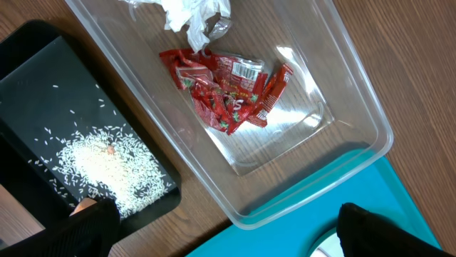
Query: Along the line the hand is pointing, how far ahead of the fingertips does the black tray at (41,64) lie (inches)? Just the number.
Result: 8.9
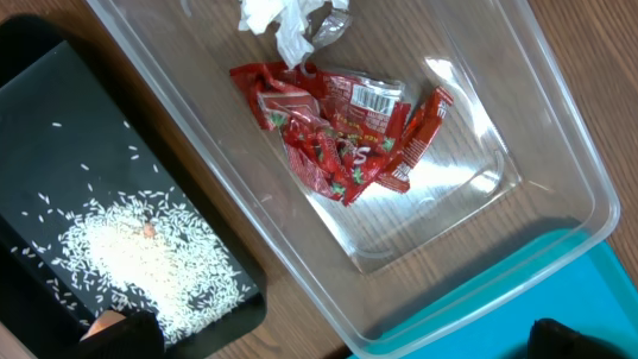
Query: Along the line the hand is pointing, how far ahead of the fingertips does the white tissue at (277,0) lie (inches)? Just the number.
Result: 7.7
